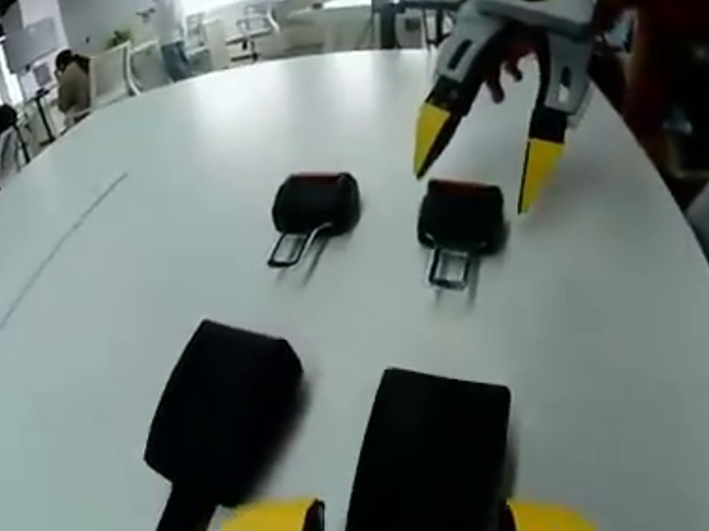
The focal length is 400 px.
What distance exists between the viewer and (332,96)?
469 mm

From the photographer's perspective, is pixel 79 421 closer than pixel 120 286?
Yes

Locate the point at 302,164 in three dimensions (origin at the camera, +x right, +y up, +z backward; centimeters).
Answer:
(-4.6, 8.9, -33.8)

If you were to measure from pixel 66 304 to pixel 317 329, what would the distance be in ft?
0.714

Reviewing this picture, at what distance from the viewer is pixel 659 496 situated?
4.27 inches

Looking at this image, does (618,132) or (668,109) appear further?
(668,109)

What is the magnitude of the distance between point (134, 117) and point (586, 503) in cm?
79.3

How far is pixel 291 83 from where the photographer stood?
547 mm

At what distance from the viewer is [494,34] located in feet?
0.715

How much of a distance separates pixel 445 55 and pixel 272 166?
0.178 m

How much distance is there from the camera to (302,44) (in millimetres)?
3274

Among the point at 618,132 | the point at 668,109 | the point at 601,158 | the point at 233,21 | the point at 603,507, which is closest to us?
the point at 603,507

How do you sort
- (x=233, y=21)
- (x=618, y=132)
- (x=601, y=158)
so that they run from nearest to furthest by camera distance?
(x=601, y=158), (x=618, y=132), (x=233, y=21)

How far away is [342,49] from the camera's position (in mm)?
1926

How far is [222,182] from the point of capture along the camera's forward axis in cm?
33.6

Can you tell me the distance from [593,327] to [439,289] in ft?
0.283

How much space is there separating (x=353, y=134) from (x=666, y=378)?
32.8cm

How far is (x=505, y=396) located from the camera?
0.128 meters

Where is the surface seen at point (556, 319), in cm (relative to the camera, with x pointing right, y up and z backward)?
(10.4, -2.7, -18.5)

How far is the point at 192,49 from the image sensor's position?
3.112 meters

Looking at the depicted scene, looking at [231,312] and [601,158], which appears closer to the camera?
[231,312]

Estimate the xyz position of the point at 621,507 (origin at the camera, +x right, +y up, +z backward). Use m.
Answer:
(0.106, -0.097, -0.111)

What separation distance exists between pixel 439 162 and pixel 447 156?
12mm
